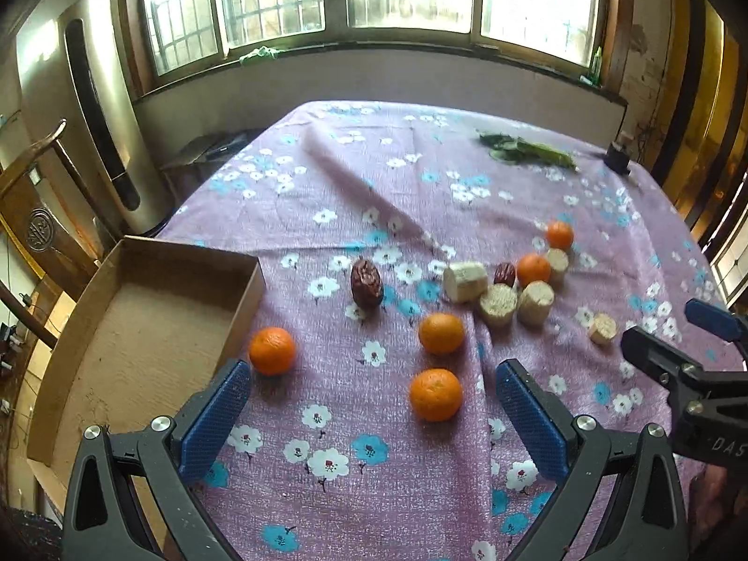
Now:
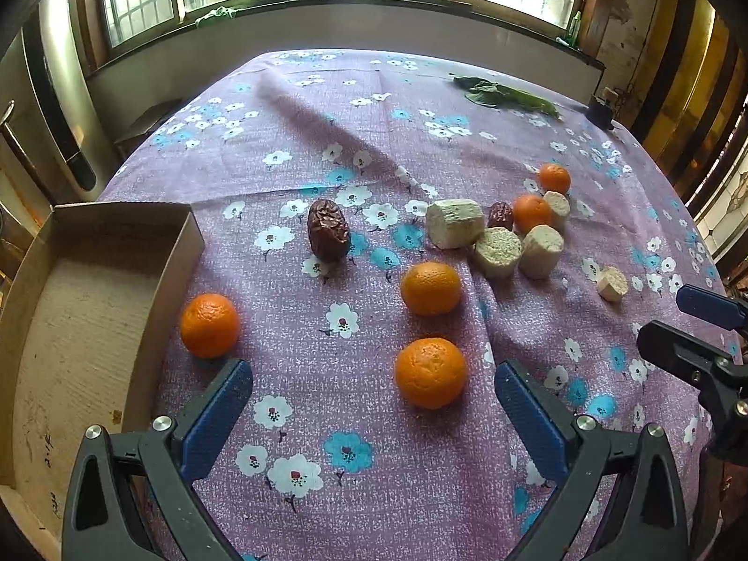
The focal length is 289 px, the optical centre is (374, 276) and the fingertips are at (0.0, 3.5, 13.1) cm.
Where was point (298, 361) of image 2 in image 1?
[338, 381]
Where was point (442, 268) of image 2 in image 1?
[449, 318]
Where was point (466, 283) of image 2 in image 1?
[469, 330]
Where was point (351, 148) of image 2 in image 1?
[386, 213]
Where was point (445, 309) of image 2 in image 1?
[450, 348]
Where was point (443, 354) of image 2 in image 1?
[444, 380]
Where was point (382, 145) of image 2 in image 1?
[412, 208]
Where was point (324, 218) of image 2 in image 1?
[364, 276]
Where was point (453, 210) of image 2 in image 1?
[462, 272]
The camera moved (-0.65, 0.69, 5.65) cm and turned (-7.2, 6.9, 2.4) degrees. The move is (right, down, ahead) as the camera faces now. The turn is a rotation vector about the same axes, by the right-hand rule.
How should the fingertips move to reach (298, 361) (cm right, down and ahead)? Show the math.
Same point in image 1: (338, 381)
Lens distortion: too large to triangulate
Depth by eye ≈ 14.8 cm
Right of the camera ≈ -4.1 cm
Down from the camera ≈ 4.6 cm
From the fingertips = (right, down, depth) - fingertips = (-4.1, 4.6, 14.8) - (0.0, 3.5, 13.1) = (-4.1, 1.1, 1.7) cm
Would closing now pinch that exact spot? maybe
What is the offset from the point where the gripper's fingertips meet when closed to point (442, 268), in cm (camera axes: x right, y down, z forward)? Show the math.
Same point in image 1: (449, 318)
Lens distortion: small
With the camera's turn undone = (449, 318) rotated by (7.2, -6.9, -2.4) degrees = (413, 278)
Parallax in x = 413 - 442 = -29 px
Pixels from centre = 413 - 374 = 39 px
Depth = (focal length * move right - pixels from centre * move ahead) / parallax = (289 * (-0.65) - 39 * 5.65) / (-29) = (-187.85 - 220.35) / (-29) = -408.2 / (-29) = 14.1 cm
Right of the camera = (x - centre x) * depth / focal length = (442 - 374) * 14.1 / 289 = 3.3 cm
Down from the camera = (y - centre y) * depth / focal length = (268 - 276) * 14.1 / 289 = -0.4 cm
From the fingertips = (right, down, depth) - fingertips = (3.3, -0.4, 14.1) - (0.0, 3.5, 13.1) = (3.3, -3.9, 1.0) cm
Would closing now pinch that exact spot? no
